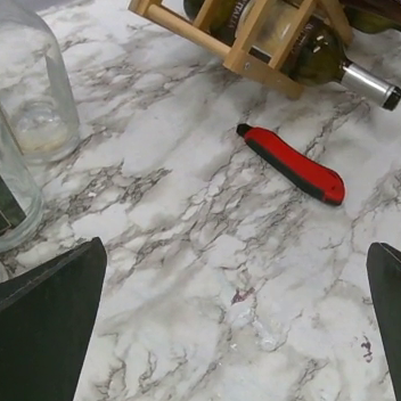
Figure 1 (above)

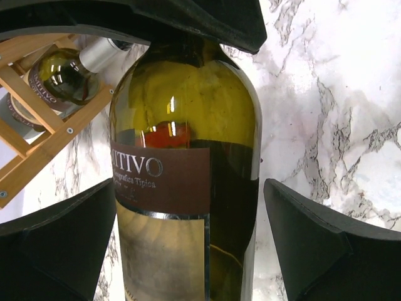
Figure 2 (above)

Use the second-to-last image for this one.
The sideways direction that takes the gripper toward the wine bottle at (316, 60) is right.
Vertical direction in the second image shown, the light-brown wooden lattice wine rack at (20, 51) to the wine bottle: down.
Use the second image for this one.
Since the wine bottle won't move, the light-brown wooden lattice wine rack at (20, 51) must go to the right in the image to meet it.
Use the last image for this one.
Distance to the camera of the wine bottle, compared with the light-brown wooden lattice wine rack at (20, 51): closer.
